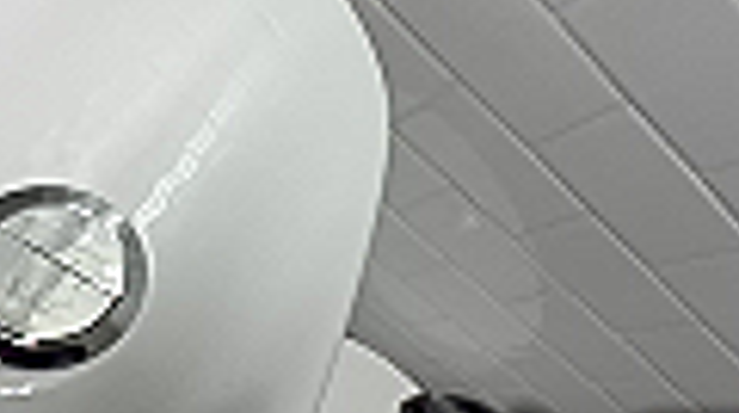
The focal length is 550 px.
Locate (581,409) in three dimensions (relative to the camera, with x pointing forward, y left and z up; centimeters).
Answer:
(68.2, -25.6, -24.6)

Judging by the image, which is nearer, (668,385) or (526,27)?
(526,27)

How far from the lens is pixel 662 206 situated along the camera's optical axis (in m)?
0.419

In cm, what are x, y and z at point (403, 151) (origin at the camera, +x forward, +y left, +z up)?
(47.5, -2.9, 4.8)

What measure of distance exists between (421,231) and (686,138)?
240mm

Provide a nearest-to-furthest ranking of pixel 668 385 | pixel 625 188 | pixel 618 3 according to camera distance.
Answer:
pixel 618 3 < pixel 625 188 < pixel 668 385

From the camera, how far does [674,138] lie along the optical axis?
0.379 m

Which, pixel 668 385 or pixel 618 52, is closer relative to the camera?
pixel 618 52

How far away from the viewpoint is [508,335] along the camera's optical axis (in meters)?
0.617

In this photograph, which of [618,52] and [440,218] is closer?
[618,52]

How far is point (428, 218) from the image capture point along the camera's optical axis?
524mm

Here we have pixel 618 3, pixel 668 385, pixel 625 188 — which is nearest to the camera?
pixel 618 3

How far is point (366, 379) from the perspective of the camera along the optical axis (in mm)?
666

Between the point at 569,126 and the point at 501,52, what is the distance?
7.3 centimetres

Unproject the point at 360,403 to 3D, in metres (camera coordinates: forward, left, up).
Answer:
(0.650, 0.011, -0.231)

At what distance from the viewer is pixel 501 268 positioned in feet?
1.762

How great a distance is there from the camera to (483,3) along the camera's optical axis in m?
0.367

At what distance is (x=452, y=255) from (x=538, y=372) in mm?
212

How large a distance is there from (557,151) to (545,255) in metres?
0.119

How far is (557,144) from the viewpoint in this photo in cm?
41.7

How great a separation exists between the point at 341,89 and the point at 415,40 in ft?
0.359

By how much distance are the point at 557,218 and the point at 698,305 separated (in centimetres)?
13.9

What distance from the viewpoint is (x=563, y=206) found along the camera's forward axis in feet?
1.493
